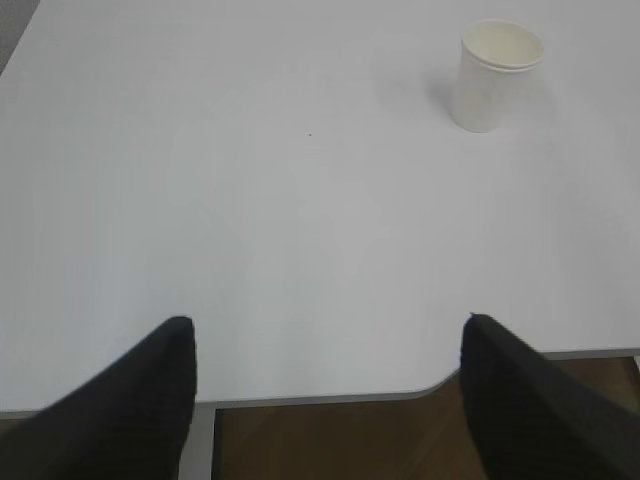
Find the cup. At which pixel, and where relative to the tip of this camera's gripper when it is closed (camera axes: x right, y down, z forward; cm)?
(496, 74), offset (15.6, -16.6, 32.4)

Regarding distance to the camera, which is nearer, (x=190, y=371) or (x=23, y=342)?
(x=190, y=371)

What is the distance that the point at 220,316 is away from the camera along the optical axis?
376 millimetres

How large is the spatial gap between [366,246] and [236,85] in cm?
24.8

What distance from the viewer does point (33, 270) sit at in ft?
1.300

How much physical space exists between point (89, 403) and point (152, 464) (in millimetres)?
22

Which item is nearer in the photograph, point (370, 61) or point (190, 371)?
point (190, 371)

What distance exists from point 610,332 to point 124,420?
391mm

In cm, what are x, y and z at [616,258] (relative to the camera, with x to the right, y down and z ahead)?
(24.9, 2.9, 41.8)

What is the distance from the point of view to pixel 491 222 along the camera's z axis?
43.8 cm

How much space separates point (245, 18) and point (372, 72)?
0.182 m

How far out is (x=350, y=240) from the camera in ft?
1.387

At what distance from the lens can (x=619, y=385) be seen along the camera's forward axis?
112.8cm

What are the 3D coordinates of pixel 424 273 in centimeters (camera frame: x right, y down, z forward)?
(8.6, 4.1, 40.4)

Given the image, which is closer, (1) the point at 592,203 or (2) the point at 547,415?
(2) the point at 547,415

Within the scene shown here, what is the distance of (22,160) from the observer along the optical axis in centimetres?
46.7

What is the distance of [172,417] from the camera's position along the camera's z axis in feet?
0.341

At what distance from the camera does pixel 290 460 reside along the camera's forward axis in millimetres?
1037
